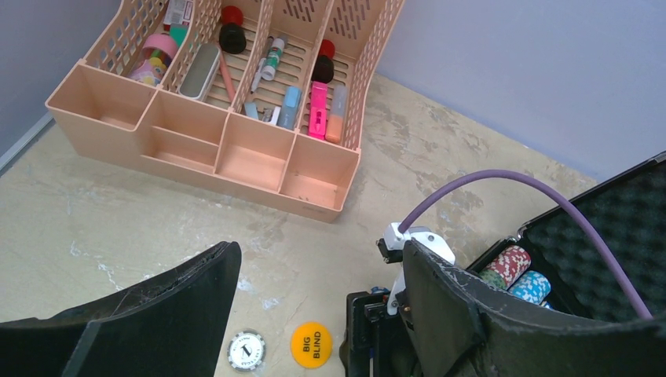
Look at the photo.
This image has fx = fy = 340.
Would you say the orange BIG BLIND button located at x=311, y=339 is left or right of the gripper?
left
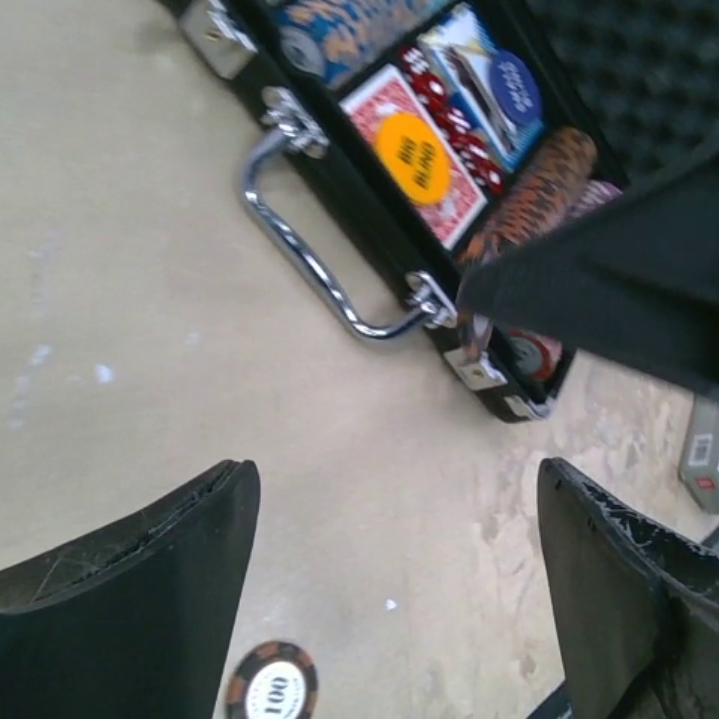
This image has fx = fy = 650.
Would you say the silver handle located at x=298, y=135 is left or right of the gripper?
left
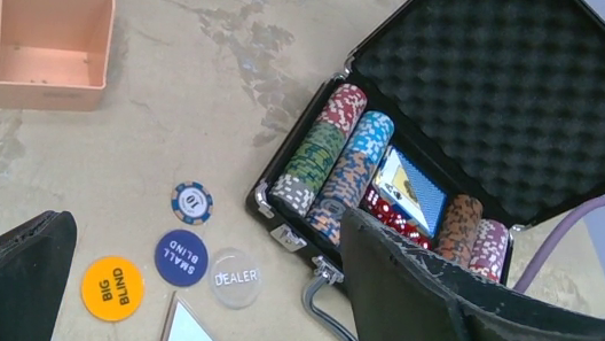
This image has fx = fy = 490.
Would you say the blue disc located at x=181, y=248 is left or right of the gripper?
left
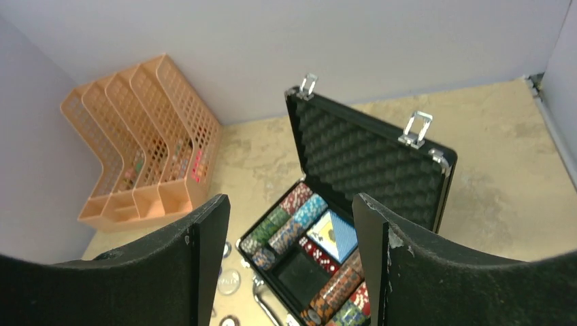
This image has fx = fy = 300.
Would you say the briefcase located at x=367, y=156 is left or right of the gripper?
right
